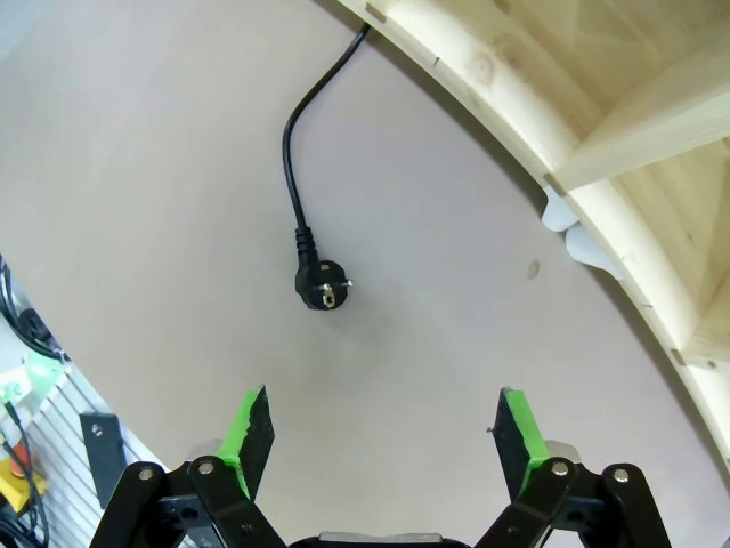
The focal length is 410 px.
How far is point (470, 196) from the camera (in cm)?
33.2
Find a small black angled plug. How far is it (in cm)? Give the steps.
Location: (321, 282)
Endpoints: (295, 286), (327, 260)
Apparent size = √((327 − 295)² + (286 − 260)²) = 41 px
Actual size ≈ 3.1 cm
Distance = focal length × actual size / apparent size = 410 × 3.1 / 41 = 31.0 cm
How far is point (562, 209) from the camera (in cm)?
30.0
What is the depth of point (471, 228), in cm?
33.3
